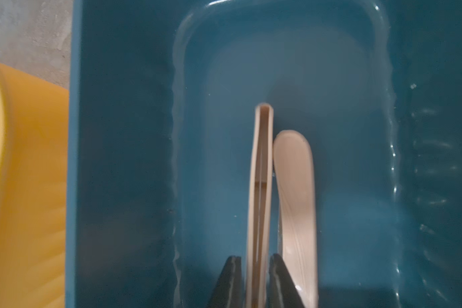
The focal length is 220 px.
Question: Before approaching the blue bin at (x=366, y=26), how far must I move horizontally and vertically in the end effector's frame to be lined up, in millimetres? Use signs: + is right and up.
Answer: (+65, +82)

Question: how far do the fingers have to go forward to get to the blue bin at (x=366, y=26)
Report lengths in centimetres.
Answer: 8.2

